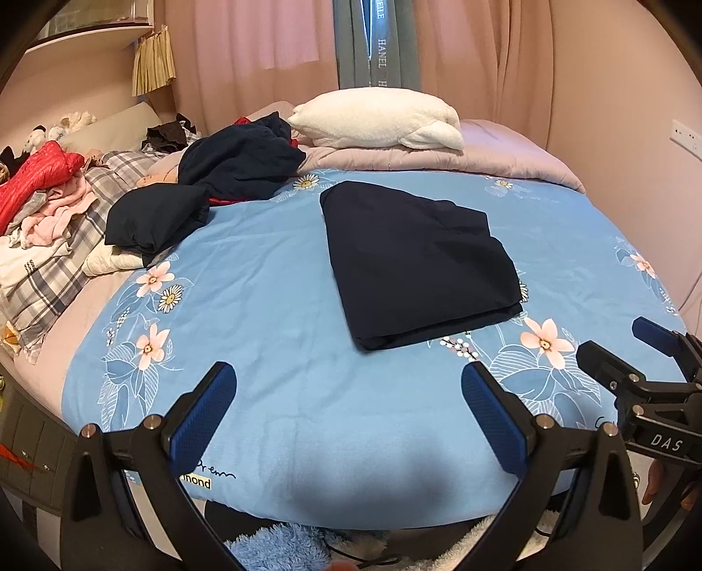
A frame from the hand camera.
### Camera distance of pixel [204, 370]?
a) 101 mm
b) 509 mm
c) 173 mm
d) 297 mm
d

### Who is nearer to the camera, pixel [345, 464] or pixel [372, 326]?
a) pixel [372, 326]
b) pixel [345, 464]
b

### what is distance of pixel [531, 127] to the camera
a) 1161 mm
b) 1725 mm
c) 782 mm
a

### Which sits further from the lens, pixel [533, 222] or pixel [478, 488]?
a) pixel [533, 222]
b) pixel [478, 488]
a

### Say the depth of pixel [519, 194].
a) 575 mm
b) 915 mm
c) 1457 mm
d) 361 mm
a

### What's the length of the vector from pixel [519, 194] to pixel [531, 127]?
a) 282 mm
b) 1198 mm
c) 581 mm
b

